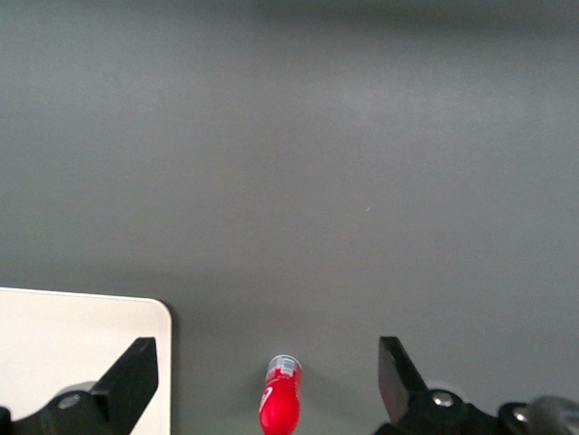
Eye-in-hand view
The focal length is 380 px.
| more distant of the tray at x=59, y=357 / the coke bottle at x=281, y=402 | the tray |
